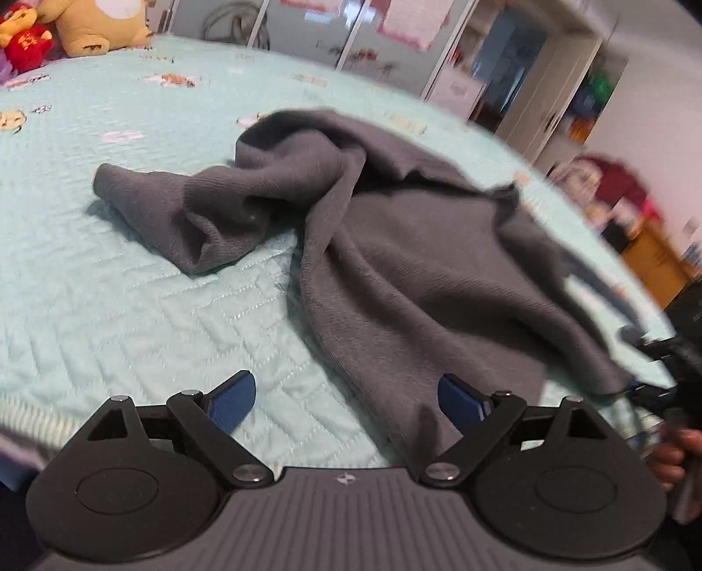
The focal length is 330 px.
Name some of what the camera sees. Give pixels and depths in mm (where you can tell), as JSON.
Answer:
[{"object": "grey knit sweater", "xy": [417, 264]}, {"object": "pale green quilted bed", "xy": [132, 308], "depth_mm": 143}]

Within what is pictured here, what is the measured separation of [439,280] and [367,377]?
8.7 centimetres

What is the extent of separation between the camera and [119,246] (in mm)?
167

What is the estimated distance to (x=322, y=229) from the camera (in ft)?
0.69

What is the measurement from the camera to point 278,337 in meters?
0.17

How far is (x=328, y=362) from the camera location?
16.9cm

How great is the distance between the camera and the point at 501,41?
290.9cm

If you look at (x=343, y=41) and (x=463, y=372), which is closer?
(x=463, y=372)

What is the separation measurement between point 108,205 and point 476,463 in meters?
0.26

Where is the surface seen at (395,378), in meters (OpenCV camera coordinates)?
(0.026, 0.042, 0.170)

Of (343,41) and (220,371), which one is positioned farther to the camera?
(343,41)

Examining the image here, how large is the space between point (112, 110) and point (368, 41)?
7.356ft

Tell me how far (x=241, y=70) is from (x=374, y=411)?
0.88 meters

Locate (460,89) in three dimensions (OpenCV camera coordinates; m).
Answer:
(0.895, -1.643, 2.046)

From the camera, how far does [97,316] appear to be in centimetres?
13.1

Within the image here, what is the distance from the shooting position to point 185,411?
85 millimetres

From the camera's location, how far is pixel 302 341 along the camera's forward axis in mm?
173
